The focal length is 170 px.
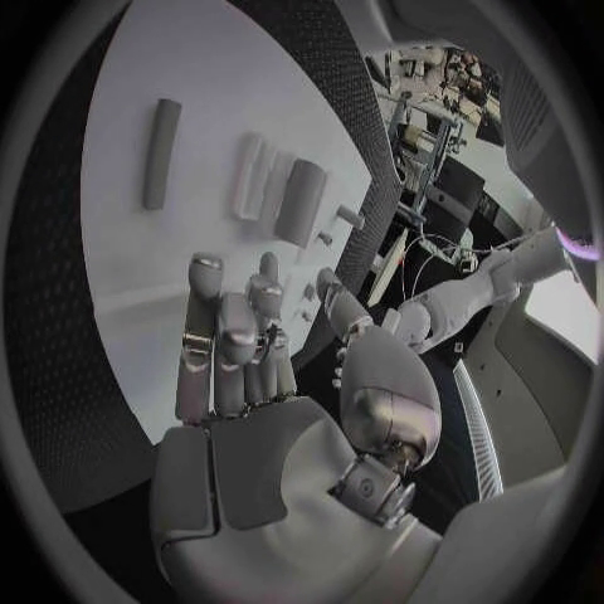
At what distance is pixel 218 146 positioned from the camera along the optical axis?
0.299 feet

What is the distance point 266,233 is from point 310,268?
118 mm

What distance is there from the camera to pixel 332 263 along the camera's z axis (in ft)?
1.115

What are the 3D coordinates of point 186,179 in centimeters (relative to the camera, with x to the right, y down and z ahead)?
(-7.5, -6.6, 8.7)

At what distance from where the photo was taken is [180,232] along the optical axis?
102 mm

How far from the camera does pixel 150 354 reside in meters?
0.112

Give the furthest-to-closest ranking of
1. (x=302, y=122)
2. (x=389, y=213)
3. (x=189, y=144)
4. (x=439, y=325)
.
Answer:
(x=389, y=213)
(x=439, y=325)
(x=302, y=122)
(x=189, y=144)

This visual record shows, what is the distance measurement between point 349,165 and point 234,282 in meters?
0.207

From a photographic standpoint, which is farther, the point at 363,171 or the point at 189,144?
the point at 363,171

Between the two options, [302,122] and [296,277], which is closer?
[302,122]

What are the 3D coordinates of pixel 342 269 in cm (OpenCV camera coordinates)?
(11.5, -6.4, 41.7)

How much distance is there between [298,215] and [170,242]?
107mm

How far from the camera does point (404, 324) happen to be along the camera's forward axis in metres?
0.332

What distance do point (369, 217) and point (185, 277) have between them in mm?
410

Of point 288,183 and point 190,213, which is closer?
point 190,213

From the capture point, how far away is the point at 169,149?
0.200 ft

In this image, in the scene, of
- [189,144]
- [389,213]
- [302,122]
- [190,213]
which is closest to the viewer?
[189,144]

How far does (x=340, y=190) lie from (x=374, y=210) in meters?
0.223

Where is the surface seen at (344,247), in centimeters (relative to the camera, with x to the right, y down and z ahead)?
(10.0, -9.3, 34.9)

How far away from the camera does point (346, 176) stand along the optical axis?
0.221 metres

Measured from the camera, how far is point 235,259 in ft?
0.504

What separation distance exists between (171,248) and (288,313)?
0.214m

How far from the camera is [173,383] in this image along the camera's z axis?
0.475ft
